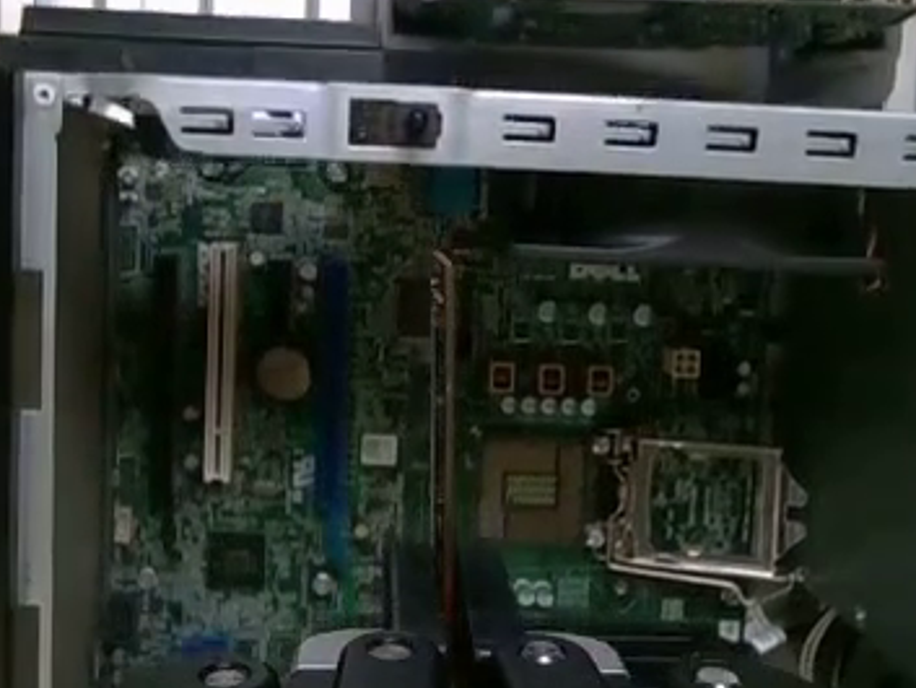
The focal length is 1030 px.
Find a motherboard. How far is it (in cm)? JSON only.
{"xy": [284, 325], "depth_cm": 37.8}
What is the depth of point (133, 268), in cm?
37.6
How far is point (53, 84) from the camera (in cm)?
22.2
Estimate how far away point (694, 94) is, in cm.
38.9
